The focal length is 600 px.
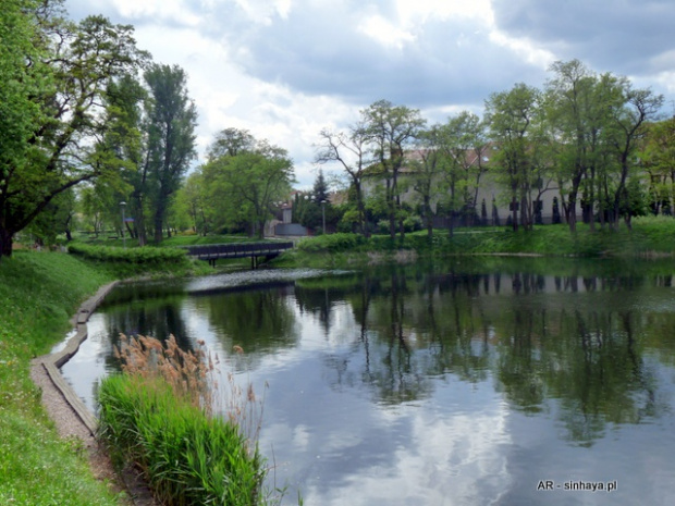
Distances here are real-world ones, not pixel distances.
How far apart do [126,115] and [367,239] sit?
119 ft

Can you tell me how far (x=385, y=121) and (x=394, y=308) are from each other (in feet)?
123

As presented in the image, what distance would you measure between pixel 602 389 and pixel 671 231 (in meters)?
45.8

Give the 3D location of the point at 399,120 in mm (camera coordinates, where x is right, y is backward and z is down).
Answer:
(6254, -60938, -13505)

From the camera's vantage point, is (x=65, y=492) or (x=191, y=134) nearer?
(x=65, y=492)

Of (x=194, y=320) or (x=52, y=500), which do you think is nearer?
(x=52, y=500)

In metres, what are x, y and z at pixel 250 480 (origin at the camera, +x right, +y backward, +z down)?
(-1.15, -7.97, 3.03)

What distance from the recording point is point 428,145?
6234 cm

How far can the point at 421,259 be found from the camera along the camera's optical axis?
6153 centimetres

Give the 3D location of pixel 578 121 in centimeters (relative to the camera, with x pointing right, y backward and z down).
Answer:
(2184, -5428, -1193)

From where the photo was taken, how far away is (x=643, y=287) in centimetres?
3050

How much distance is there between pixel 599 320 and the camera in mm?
22047

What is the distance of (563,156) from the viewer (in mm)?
55031

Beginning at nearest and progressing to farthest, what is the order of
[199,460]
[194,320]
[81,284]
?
[199,460]
[194,320]
[81,284]

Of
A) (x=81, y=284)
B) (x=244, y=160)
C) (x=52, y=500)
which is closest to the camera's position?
(x=52, y=500)

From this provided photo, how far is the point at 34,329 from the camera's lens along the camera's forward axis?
19.3 m

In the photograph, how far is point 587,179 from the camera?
2210 inches

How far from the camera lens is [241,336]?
21.9 m

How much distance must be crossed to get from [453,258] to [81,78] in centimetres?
4035

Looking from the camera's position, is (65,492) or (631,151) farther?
(631,151)

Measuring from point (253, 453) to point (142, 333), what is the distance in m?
14.8

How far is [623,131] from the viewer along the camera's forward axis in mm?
53781

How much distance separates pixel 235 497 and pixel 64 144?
2604cm
